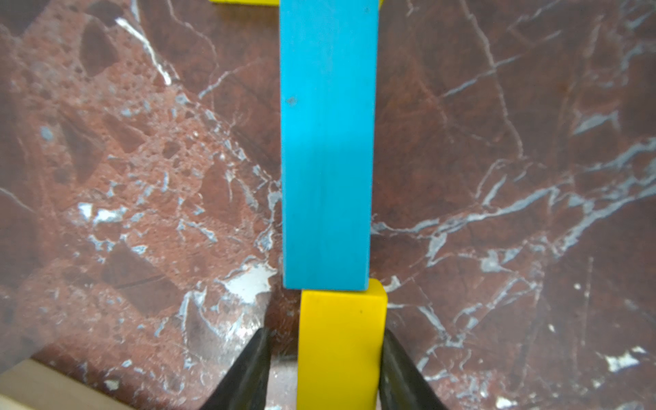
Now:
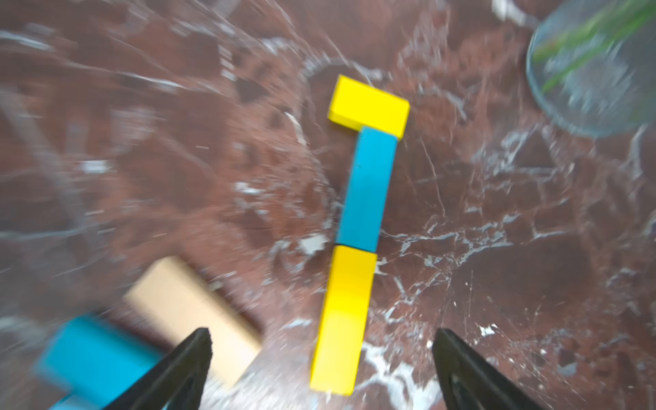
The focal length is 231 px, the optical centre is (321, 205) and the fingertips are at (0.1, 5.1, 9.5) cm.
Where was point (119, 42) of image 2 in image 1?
out of view
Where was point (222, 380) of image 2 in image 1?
out of view
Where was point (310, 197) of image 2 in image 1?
[221, 197]
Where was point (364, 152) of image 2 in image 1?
[294, 60]
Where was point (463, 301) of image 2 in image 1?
[570, 319]
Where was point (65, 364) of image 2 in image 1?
out of view
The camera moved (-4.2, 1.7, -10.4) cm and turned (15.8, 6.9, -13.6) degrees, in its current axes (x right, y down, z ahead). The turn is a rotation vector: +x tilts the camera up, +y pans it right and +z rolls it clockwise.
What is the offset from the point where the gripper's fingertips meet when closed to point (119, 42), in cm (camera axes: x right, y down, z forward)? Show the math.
In image 1: out of view, so can't triangulate
Depth ~ 18.9 cm
Right of the camera ~ -16.6 cm
Down from the camera ~ -12.5 cm
Offset = (right, down, depth) - fingertips = (-16.6, -12.5, 18.9) - (0.1, 5.1, 9.5) = (-16.7, -17.6, 9.4) cm
Is that point where the fingertips would close? no
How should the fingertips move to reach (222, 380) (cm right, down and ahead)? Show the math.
In image 1: out of view, so can't triangulate
Depth ~ 15.4 cm
Right of the camera ~ -6.6 cm
Down from the camera ~ 10.9 cm
Offset = (right, down, depth) - fingertips = (-6.6, 10.9, 15.4) - (0.1, 5.1, 9.5) = (-6.7, 5.8, 5.9) cm
Is that point where the fingertips would close? no
